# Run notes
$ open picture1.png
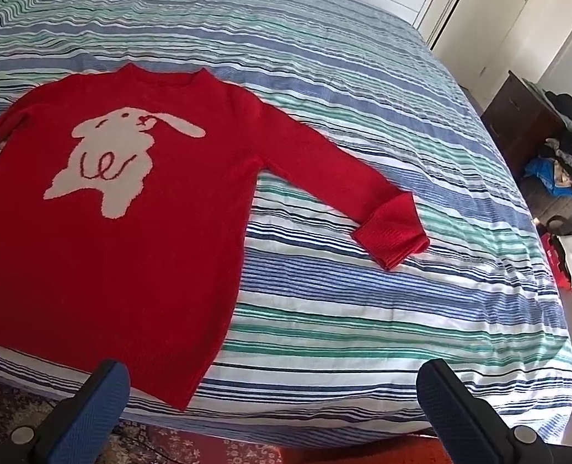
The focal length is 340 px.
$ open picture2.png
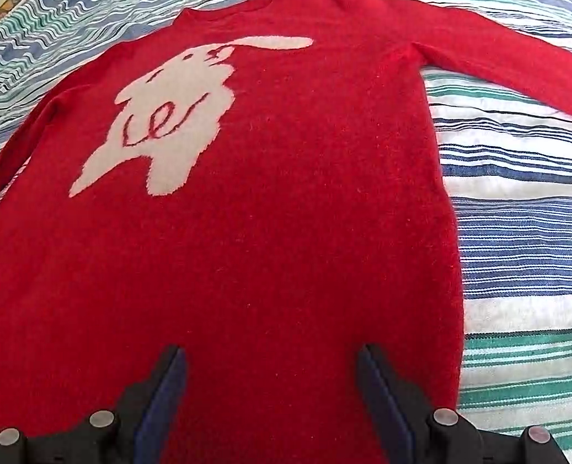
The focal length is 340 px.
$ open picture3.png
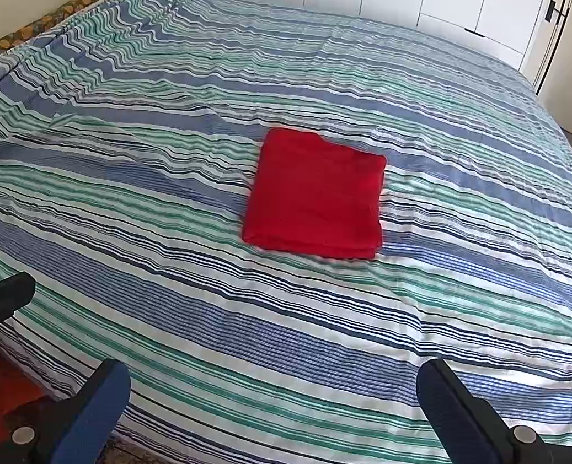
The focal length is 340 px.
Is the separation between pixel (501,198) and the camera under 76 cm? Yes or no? Yes.
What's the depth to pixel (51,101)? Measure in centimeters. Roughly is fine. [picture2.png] That's 30 cm.
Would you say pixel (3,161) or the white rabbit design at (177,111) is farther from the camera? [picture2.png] The more distant is pixel (3,161).
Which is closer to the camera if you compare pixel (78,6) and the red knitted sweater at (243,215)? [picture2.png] The red knitted sweater at (243,215) sits closer.
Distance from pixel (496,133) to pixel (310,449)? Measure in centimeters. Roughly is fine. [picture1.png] About 198 cm.
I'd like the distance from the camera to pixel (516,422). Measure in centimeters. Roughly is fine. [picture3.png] Looks like 30 cm.
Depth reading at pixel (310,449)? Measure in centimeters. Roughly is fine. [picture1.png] It's roughly 31 cm from the lens.
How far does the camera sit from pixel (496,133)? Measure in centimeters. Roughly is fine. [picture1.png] Estimated at 165 cm.
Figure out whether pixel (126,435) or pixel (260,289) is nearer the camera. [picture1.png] Closer: pixel (260,289)
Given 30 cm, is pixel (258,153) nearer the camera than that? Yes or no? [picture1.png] No.
